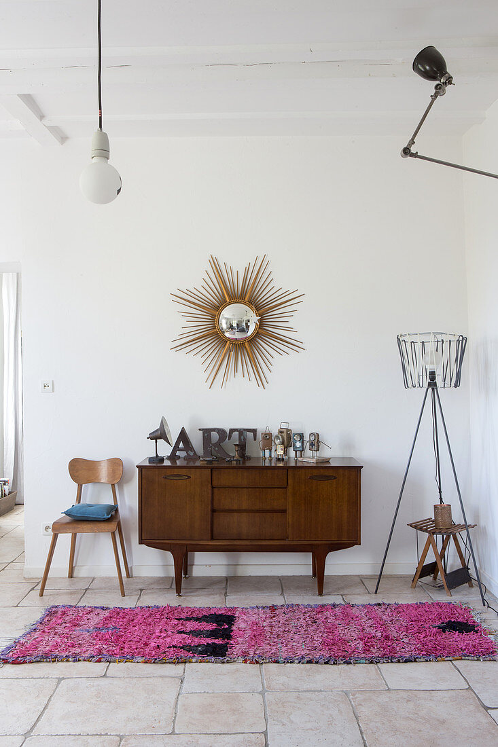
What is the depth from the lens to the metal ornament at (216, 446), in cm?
373.6
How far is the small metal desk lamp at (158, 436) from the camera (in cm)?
359.0
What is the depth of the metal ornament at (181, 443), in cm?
372.3
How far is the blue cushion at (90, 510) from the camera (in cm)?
354.3
